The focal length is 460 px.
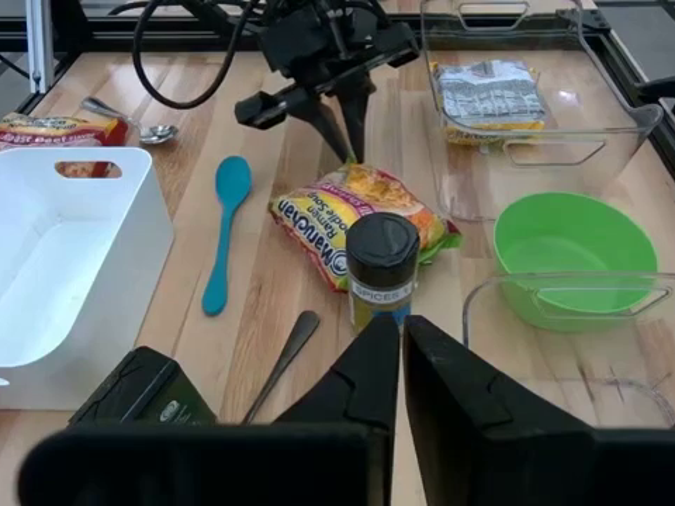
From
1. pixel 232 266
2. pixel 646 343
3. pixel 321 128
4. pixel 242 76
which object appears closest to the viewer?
pixel 646 343

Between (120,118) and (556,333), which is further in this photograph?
(120,118)

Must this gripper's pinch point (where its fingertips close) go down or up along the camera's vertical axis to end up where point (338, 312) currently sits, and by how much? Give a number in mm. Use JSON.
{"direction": "down", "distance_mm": 28}

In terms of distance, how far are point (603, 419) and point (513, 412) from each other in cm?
29.7

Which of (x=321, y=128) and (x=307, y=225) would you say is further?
(x=321, y=128)

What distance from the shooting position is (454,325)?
0.348 meters

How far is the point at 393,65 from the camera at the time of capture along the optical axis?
0.440 m

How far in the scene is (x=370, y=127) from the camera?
52.3cm

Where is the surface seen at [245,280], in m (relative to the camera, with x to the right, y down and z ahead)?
(-0.077, 0.023, 0.388)

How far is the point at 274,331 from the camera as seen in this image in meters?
0.355

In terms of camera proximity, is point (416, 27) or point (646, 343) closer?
point (646, 343)

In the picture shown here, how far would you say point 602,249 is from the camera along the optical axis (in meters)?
0.369

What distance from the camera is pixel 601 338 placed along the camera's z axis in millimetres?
334

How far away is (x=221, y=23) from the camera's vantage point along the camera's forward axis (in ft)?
2.110

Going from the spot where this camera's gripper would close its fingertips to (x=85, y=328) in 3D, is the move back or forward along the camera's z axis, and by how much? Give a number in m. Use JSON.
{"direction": "forward", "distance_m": 0.174}

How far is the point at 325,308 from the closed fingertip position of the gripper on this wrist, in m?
0.260

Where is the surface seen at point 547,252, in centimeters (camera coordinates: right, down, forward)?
(18.2, -0.1, 38.3)

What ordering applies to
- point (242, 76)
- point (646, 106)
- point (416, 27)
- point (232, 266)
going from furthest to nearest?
1. point (416, 27)
2. point (242, 76)
3. point (646, 106)
4. point (232, 266)

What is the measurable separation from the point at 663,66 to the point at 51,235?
2.921m

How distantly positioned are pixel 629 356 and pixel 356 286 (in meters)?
0.213

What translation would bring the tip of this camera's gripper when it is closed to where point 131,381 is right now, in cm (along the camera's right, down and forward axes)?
(-12.4, 4.9, 13.6)

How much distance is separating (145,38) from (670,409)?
751 millimetres

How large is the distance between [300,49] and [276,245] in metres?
0.166

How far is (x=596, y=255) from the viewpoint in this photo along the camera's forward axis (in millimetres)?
373

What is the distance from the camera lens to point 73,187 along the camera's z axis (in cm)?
40.9

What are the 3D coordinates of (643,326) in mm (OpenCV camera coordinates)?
(237, 57, 338)

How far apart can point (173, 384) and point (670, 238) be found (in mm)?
423
